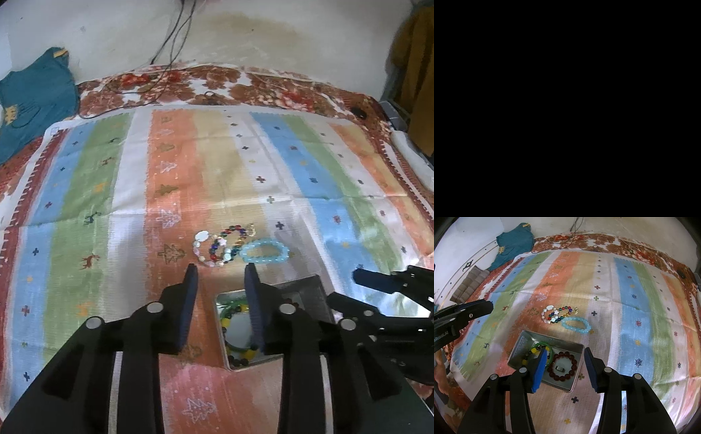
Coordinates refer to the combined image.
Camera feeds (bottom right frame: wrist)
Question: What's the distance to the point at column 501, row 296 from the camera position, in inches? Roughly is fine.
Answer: It's about 15 in away.

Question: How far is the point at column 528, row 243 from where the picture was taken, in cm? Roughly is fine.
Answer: I'd estimate 63 cm.

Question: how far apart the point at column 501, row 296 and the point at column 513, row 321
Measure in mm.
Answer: Close to 200 mm.

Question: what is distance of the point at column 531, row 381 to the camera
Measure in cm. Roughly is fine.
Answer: About 7 cm.

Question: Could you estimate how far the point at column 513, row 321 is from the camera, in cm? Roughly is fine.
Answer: Looks like 31 cm.

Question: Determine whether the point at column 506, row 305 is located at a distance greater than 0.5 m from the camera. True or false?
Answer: False.

